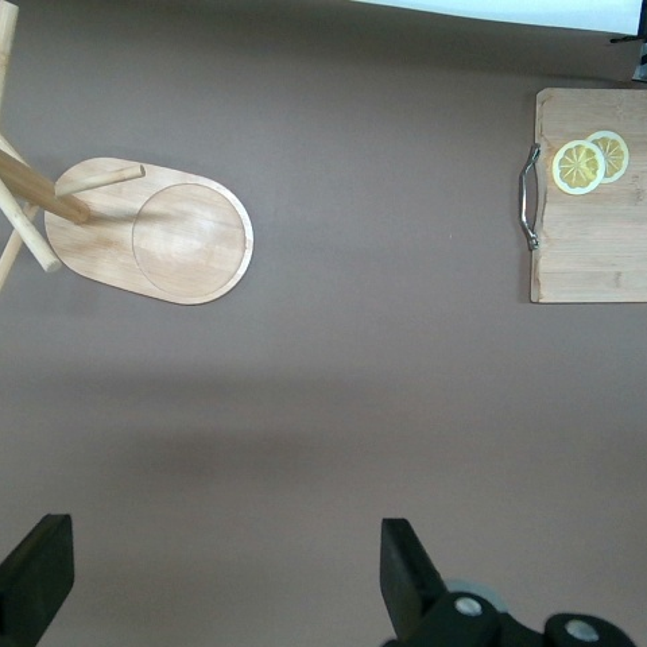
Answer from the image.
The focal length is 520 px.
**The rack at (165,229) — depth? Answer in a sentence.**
The rack at (165,229) sits about 55.3 cm away.

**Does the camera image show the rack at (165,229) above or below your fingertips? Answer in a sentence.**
In the camera image, the rack at (165,229) is above the fingertips.

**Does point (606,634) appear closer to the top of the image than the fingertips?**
No.

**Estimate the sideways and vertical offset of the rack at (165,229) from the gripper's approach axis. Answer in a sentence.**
The sideways and vertical offset from the gripper's axis to the rack at (165,229) is 9.3 cm to the left and 13.3 cm up.

